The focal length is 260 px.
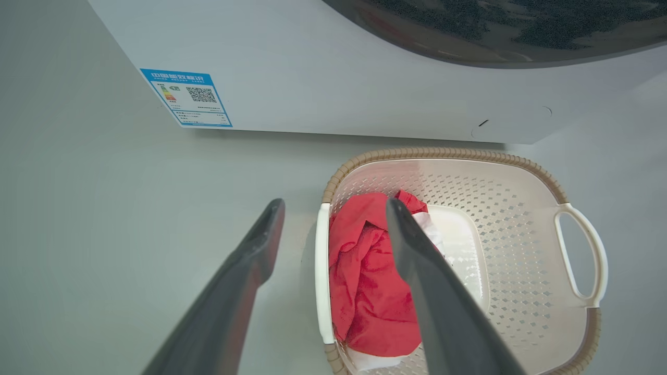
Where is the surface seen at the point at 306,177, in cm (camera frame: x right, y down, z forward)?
(-4.1, -3.3, 38.7)

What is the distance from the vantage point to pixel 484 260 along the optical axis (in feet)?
1.173

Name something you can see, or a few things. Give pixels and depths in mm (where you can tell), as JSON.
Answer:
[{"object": "handle", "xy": [318, 270]}, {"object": "basket", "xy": [500, 244], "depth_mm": 335}]

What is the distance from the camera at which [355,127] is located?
0.330 metres

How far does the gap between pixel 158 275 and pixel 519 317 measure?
44.7 centimetres

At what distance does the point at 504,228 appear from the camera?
1.076ft

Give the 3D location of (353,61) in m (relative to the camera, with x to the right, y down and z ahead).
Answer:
(0.017, -0.122, 0.223)

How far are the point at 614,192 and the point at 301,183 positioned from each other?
2.153 feet

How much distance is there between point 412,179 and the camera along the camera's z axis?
0.993ft

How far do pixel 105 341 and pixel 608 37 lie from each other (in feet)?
1.822

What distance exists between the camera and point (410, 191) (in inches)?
12.92

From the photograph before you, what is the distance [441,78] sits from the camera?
9.86 inches

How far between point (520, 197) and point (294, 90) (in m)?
0.289

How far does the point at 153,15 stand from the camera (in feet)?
0.578

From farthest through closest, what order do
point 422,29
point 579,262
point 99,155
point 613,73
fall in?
1. point 579,262
2. point 99,155
3. point 613,73
4. point 422,29

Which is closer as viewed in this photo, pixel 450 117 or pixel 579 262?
pixel 450 117

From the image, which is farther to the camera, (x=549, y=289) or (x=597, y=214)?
(x=597, y=214)

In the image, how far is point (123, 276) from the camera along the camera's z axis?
0.300m
